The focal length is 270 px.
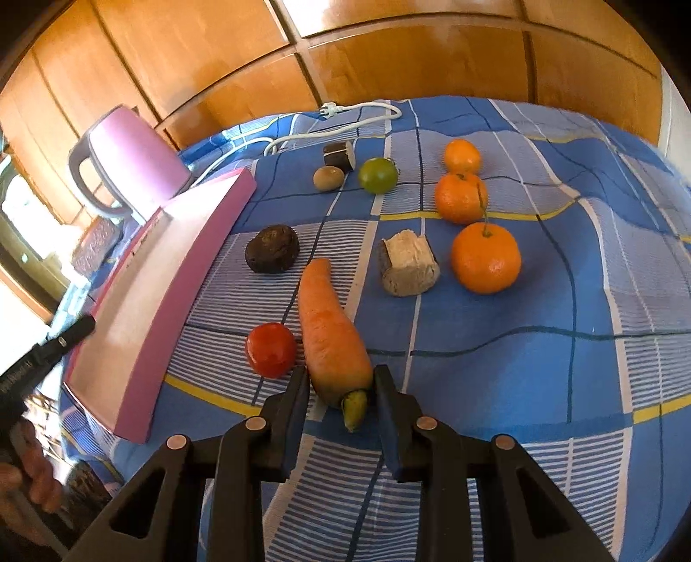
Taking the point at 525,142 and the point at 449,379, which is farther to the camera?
the point at 525,142

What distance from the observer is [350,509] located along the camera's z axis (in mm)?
83

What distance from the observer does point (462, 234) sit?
12.9 centimetres

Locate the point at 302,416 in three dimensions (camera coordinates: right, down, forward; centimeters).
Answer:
(-1.4, 4.5, 9.6)

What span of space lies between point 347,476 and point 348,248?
142 millimetres

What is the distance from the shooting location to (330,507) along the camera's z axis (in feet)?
0.280

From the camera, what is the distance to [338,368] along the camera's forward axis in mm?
107

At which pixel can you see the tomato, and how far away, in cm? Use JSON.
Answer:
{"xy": [270, 349], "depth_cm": 13.0}

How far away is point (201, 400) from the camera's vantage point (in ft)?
0.469

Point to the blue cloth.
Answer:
[561, 389]

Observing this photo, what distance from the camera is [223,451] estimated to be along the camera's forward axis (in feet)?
0.202

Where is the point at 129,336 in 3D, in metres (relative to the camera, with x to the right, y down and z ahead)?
(-0.217, 0.036, 0.209)

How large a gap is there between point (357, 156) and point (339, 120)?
122 millimetres

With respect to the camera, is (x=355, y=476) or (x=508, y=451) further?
(x=355, y=476)

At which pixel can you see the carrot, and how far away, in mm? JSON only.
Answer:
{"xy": [330, 333], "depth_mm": 118}

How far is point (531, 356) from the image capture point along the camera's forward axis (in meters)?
0.093

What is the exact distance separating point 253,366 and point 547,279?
0.164 metres

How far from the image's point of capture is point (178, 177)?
1.227ft

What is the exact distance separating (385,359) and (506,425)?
0.067 metres
